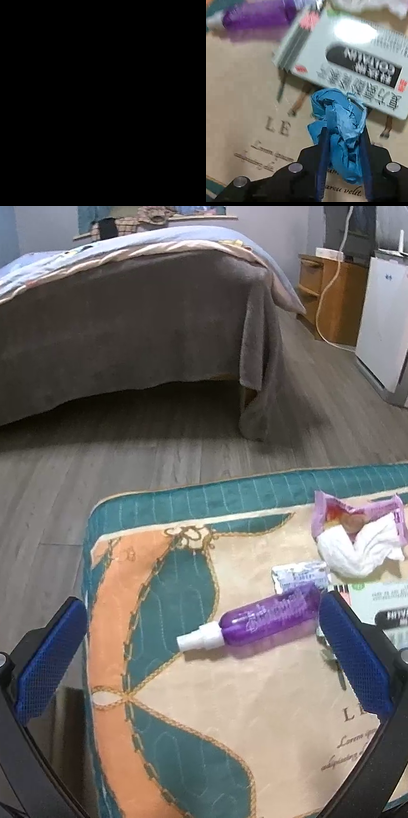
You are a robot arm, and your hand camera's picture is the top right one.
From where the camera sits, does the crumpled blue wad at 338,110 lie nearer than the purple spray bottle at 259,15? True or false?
true

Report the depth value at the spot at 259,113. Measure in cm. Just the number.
17.8

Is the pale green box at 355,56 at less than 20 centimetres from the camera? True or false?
true

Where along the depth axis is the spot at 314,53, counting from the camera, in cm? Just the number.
15.3

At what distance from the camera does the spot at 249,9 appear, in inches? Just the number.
6.8

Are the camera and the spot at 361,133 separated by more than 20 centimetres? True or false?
false

